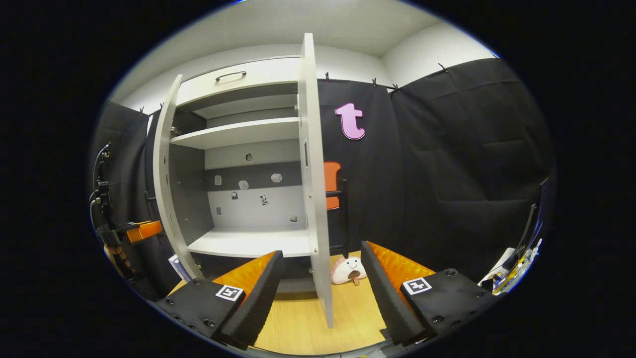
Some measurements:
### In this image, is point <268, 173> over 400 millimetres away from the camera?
yep

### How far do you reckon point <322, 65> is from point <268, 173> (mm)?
853 millimetres

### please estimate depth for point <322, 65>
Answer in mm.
763 millimetres

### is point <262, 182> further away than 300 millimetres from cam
yep

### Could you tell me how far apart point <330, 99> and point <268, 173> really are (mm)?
519 millimetres

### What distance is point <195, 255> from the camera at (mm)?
422 millimetres

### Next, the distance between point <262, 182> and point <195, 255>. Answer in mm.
481 millimetres

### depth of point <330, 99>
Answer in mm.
712 millimetres

